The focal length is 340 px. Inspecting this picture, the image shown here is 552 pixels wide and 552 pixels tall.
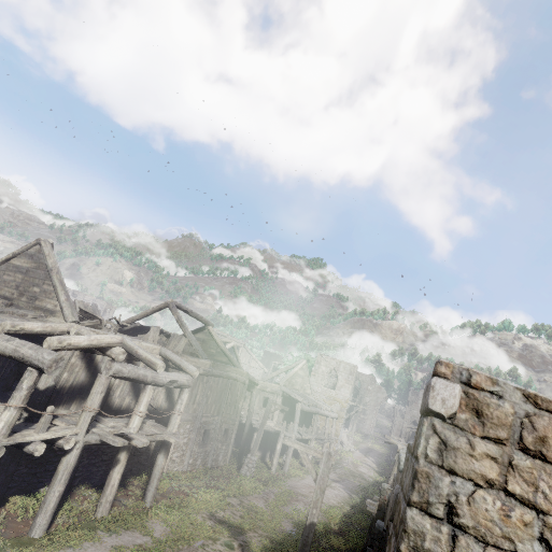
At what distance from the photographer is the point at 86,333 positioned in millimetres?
13274

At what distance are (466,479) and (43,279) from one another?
55.6ft

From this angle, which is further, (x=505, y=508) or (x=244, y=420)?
(x=244, y=420)

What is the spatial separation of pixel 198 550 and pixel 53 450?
616 cm

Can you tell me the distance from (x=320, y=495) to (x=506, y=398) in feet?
27.7

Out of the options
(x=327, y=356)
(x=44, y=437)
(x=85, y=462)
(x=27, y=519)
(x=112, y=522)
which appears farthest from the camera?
(x=327, y=356)

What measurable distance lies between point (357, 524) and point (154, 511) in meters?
13.6

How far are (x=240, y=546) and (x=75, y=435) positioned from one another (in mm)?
7415

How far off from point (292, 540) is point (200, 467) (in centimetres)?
807

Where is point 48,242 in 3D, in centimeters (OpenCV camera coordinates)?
(-1037, -156, 1645)

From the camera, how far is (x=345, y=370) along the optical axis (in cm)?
4968

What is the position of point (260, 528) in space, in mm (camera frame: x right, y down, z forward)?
(-567, 10837, 15519)

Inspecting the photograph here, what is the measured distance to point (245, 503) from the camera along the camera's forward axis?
17.9 metres

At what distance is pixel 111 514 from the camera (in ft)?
42.4

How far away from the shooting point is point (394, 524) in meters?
3.61

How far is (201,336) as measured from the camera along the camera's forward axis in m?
28.0

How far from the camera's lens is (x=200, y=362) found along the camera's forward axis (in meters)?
20.4

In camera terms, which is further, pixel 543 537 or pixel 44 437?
pixel 44 437

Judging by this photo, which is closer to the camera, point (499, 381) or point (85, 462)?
point (499, 381)

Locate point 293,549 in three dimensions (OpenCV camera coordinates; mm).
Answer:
(792, 11321, 14962)

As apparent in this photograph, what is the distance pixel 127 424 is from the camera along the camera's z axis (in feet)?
47.1

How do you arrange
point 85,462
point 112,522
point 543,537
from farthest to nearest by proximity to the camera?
point 85,462 > point 112,522 > point 543,537

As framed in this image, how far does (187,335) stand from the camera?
2261cm
